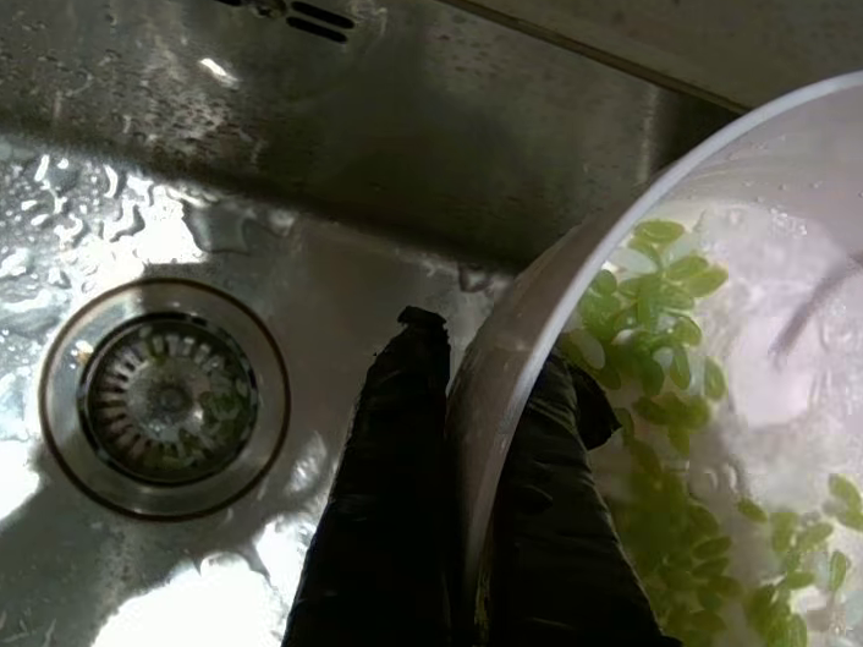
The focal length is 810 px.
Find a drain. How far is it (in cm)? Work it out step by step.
Position in the image: (161, 384)
Edges: (42, 399), (287, 399)
Apparent size = 287 - 42 = 245 px
Physical size: about 12.2 cm
Depth = focal length * physical size / apparent size = 810 * 12.2 / 245 = 40.3 cm
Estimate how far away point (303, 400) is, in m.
0.427
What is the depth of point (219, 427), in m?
0.421
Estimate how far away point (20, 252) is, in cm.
39.4
